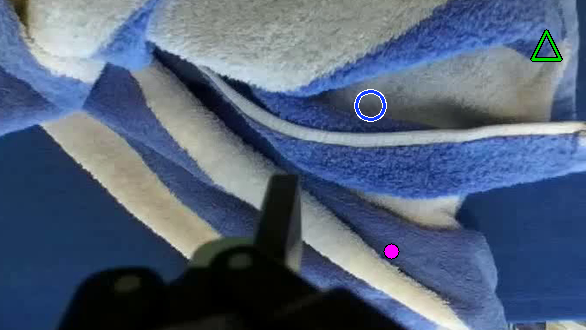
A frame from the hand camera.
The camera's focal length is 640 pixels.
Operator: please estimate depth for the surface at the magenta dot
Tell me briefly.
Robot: 34.6 cm from the camera.
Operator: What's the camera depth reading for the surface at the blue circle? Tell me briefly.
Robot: Roughly 31.6 cm from the viewpoint.
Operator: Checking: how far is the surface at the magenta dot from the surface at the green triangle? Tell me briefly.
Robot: approx 13.6 cm
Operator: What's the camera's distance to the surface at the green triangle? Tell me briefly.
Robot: Close to 31.0 cm.
